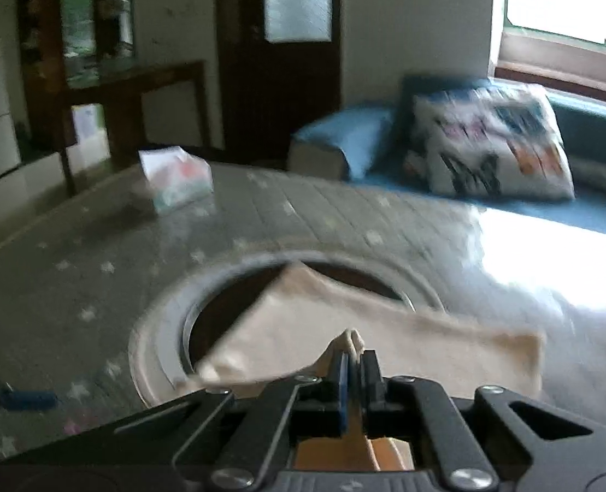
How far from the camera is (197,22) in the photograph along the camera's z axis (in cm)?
228.1

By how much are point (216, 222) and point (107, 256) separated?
0.17 meters

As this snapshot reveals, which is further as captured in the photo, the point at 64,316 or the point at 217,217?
the point at 217,217

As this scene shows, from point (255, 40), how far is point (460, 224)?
234.9 centimetres

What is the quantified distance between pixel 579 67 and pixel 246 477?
103.78 inches

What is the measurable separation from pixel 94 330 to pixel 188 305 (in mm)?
114

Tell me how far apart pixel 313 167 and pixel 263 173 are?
681 millimetres

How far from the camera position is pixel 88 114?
3913 mm

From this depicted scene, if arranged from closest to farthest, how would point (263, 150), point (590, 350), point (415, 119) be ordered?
1. point (590, 350)
2. point (415, 119)
3. point (263, 150)

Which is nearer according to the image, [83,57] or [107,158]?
[107,158]

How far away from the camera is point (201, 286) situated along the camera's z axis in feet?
1.53

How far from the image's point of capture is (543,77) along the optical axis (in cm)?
173.7

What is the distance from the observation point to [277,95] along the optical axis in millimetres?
2455

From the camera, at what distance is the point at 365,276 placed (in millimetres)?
467

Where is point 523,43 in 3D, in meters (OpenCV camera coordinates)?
(1.276, -1.242, 1.951)

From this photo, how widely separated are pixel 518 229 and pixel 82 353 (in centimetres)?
59.3

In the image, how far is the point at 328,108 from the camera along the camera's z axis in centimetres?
233.0

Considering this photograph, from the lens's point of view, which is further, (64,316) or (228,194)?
(228,194)

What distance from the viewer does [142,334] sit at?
395 mm

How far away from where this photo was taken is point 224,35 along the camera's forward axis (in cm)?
230.9

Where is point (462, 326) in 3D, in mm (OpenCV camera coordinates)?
(155, 79, 371)

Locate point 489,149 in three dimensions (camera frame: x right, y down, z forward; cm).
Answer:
(69.5, -37.2, 138.9)

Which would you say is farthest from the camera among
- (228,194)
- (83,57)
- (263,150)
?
(83,57)
